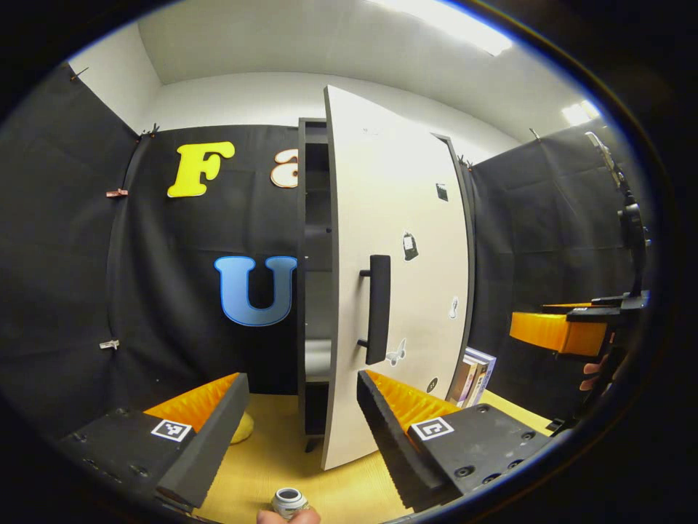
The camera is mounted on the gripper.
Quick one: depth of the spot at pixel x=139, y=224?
Approximately 63.2 cm.
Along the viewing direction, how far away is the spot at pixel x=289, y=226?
Approximately 85.7 cm.
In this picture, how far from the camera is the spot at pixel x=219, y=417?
Approximately 7.5 cm.
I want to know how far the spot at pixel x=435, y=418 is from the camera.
Approximately 8.1 cm.
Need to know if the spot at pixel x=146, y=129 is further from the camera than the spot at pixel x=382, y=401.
Yes.
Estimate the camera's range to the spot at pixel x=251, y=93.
Approximately 83.5 cm.
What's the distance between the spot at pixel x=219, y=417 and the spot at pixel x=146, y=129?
Approximately 138.5 cm.
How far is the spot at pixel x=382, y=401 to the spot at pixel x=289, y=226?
Approximately 82.8 cm.
